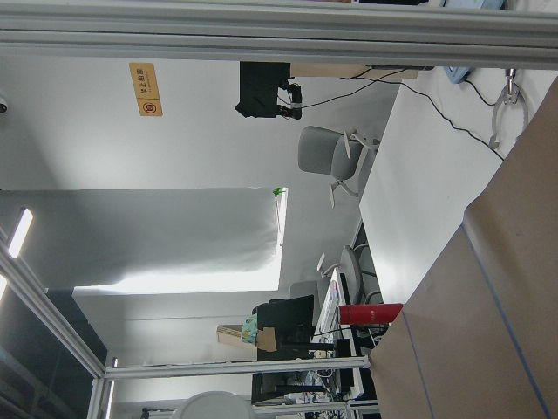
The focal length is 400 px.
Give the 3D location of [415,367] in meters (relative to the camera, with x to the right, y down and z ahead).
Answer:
(0.353, 0.416, 1.050)

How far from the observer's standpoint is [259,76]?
1.207 m

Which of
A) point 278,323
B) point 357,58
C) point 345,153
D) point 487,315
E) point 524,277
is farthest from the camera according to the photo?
point 345,153

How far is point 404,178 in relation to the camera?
1.356m

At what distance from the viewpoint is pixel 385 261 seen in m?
1.534

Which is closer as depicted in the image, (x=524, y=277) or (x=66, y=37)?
(x=66, y=37)

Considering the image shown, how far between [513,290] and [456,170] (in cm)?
43.7

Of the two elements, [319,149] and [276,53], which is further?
[319,149]

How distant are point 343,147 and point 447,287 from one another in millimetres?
1867

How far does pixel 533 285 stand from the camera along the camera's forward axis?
2.039 ft

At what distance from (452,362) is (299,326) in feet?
4.735

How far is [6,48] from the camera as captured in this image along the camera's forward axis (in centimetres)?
44.1

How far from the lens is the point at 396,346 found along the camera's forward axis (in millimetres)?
1182

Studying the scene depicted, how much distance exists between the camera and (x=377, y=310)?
53.69 inches

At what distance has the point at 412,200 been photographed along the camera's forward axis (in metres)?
1.289

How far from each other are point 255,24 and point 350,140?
88.65 inches

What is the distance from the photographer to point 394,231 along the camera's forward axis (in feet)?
4.729

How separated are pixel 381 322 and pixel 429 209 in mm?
439

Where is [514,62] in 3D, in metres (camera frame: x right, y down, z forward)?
(0.294, -0.182, 0.503)

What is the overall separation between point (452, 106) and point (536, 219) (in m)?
0.514

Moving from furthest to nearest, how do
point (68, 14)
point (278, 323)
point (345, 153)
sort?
1. point (345, 153)
2. point (278, 323)
3. point (68, 14)

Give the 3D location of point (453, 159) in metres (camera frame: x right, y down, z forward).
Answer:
(0.448, -0.126, 1.040)
